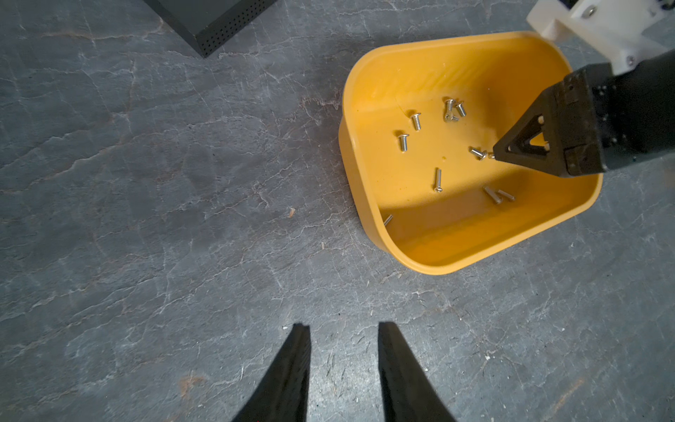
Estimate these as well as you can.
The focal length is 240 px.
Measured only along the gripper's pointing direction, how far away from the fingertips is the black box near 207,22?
16.4 cm
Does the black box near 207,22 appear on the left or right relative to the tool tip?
left
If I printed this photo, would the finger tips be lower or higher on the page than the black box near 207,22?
lower
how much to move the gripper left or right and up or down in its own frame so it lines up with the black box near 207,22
left by 10.4 cm; up by 12.4 cm
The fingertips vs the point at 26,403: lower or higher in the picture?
higher
